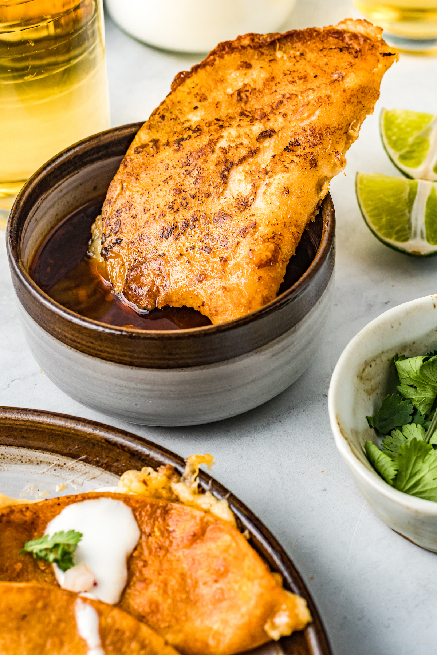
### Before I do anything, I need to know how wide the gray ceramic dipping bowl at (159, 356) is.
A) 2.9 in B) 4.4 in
B) 4.4 in

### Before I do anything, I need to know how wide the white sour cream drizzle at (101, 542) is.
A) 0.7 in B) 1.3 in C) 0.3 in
B) 1.3 in

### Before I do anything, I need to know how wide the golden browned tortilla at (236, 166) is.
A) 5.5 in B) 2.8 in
B) 2.8 in

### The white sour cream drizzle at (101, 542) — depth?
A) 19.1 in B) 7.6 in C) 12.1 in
C) 12.1 in

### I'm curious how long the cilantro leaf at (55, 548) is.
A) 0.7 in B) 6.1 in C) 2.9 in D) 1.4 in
A) 0.7 in

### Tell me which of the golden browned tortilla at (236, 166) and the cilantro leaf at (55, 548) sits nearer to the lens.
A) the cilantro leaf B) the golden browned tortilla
A) the cilantro leaf

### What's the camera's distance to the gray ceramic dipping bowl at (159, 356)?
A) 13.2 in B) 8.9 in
A) 13.2 in

